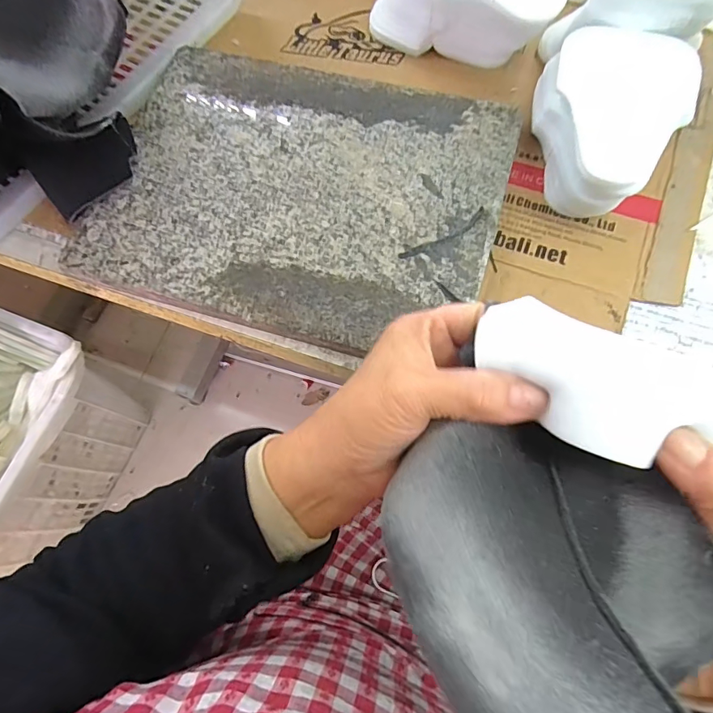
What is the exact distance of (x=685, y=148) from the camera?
469 millimetres

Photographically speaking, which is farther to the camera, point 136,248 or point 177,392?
point 177,392

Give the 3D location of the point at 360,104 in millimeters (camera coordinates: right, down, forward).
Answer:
(4, -267, 490)

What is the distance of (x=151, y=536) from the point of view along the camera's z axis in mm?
266

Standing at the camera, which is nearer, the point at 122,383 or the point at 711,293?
the point at 711,293

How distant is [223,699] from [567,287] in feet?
1.323

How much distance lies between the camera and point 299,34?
22.32 inches

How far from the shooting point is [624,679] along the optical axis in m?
0.164

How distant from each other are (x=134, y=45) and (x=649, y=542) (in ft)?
2.320

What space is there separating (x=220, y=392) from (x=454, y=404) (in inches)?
43.89

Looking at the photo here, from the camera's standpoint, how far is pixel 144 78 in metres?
0.535

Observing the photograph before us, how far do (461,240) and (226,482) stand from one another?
0.983ft

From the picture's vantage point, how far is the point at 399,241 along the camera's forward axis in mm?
431

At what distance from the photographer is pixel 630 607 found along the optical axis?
20.5 centimetres

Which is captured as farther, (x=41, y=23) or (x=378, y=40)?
(x=378, y=40)

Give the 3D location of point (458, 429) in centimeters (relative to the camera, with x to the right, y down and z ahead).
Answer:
(4.6, 3.3, 21.1)

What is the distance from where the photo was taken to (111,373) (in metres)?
1.249

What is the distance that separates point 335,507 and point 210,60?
527 mm

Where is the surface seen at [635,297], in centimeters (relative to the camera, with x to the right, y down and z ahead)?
(25.5, -5.4, 42.0)

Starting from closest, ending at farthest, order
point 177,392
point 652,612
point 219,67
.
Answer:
1. point 652,612
2. point 219,67
3. point 177,392

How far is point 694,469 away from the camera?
18.6cm

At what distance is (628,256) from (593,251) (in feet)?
0.102

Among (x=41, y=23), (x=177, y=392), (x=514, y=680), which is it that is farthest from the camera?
(x=177, y=392)
